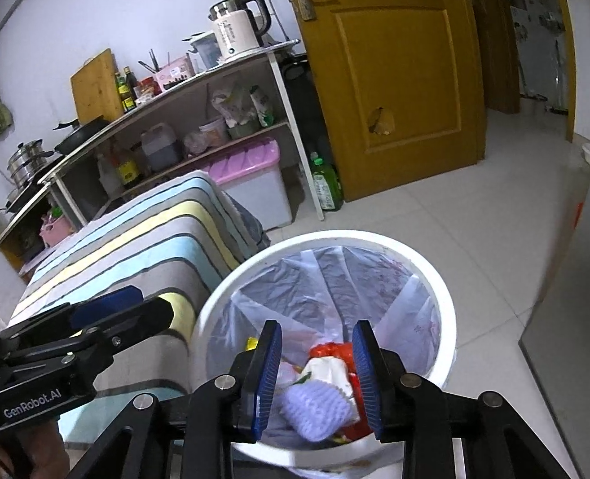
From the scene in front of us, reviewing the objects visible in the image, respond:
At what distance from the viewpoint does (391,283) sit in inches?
11.20

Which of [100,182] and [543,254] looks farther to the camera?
[100,182]

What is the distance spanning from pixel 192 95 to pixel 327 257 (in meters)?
1.255

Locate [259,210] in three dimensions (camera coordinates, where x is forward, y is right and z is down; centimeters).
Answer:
(112.6, -14.5, -12.0)

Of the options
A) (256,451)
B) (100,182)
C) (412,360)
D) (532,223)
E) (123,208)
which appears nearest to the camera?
(256,451)

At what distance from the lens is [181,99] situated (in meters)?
1.165

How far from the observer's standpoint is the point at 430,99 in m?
0.987

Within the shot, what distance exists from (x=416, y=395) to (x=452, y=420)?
0.046 feet

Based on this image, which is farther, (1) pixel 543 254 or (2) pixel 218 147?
(2) pixel 218 147

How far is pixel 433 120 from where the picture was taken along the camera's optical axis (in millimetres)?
1046

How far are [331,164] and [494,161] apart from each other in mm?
940

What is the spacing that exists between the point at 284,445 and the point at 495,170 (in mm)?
1502

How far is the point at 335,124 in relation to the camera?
3.316 feet

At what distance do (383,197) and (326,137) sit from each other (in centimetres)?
36.4

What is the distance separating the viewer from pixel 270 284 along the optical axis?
1.082 ft

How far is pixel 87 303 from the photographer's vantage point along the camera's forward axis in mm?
147

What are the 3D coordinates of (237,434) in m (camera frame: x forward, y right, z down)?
(0.062, -0.017, 0.053)

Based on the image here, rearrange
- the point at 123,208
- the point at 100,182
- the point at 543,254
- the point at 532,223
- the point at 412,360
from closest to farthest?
1. the point at 412,360
2. the point at 123,208
3. the point at 543,254
4. the point at 532,223
5. the point at 100,182

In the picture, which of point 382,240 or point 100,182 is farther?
point 100,182

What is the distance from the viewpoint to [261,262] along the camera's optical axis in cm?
31.5

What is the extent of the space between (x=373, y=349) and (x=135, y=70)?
1533 millimetres

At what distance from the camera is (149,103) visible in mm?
801

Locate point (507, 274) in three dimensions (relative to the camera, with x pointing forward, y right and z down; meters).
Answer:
(0.675, 0.665, 0.096)
